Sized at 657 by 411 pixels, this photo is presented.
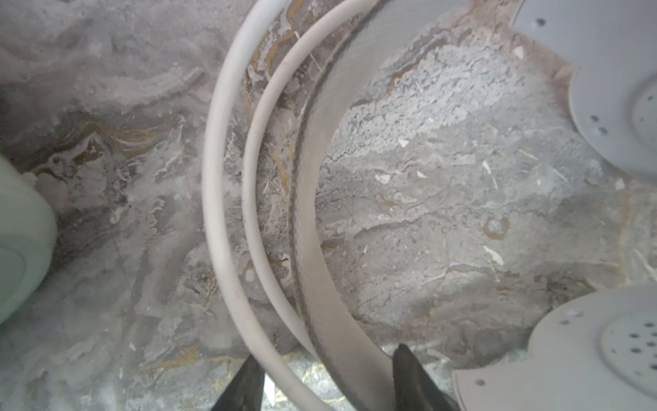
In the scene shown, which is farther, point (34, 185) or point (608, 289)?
point (608, 289)

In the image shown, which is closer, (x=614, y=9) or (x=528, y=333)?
(x=614, y=9)

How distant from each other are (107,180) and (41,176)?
27mm

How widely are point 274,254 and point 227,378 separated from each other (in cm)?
5.7

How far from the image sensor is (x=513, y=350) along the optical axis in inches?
5.21

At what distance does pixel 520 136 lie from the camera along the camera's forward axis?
135 millimetres

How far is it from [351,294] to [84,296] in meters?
0.119

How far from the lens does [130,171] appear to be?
0.383 ft

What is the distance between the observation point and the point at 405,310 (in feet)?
0.418

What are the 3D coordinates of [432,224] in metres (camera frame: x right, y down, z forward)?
(0.051, 0.009, 0.130)

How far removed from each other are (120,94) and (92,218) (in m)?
0.053

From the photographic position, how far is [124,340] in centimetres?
11.5

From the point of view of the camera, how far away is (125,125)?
117mm

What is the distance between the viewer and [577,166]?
0.138m

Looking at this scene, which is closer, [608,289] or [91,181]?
[91,181]

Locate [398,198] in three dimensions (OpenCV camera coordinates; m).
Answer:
(0.034, -0.003, 0.128)

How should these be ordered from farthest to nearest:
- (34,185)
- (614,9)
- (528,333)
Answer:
(528,333), (34,185), (614,9)

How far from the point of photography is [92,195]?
115mm

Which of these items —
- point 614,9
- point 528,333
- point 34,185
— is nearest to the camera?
point 614,9

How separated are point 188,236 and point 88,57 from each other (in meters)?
0.085

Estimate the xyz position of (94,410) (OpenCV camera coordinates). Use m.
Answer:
(-0.103, 0.084, 0.113)

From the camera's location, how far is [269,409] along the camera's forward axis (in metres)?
0.120

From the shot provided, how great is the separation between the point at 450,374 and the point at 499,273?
5.3cm
